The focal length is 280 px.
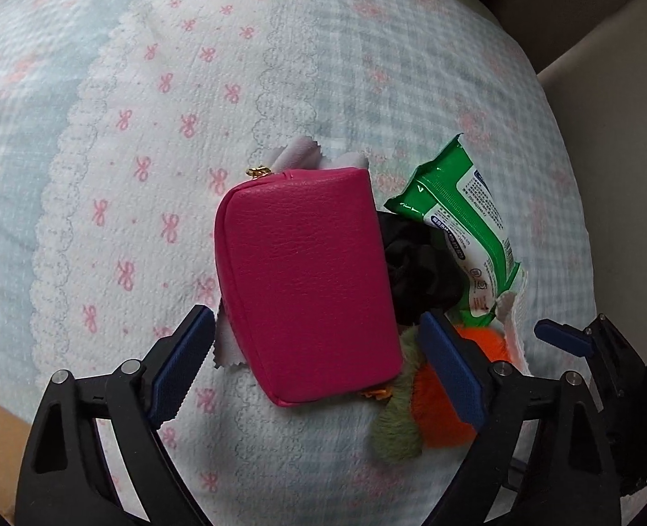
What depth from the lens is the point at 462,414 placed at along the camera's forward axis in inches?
2.82

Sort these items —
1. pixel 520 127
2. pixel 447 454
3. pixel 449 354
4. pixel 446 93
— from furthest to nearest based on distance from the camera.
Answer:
pixel 520 127
pixel 446 93
pixel 447 454
pixel 449 354

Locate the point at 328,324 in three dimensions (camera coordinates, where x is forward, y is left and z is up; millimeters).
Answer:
(109, -2, -24)

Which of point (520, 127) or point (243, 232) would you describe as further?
point (520, 127)

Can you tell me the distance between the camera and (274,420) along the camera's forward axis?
0.460ft

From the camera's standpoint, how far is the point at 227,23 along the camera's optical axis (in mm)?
149

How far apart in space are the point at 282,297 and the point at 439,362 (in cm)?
6.4

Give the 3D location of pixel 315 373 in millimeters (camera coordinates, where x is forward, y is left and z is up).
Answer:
(110, 3, -46)

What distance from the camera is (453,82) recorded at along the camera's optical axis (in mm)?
203

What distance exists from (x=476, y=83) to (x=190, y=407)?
35.5 centimetres

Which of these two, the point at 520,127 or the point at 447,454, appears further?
the point at 520,127

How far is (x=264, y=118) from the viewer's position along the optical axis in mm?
154

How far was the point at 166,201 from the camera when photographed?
0.443ft

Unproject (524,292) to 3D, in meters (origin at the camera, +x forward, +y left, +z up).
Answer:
(0.131, -0.114, -0.020)

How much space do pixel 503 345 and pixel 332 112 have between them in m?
0.172

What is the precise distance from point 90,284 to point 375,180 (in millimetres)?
184

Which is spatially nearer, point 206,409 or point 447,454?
point 206,409

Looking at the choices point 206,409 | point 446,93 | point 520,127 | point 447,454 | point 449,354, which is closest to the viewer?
point 449,354

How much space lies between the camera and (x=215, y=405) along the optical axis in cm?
13.3

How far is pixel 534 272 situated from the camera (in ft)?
0.667

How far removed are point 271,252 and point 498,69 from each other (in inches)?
13.69

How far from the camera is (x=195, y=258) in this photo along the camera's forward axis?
0.453 ft

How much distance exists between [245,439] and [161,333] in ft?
0.246
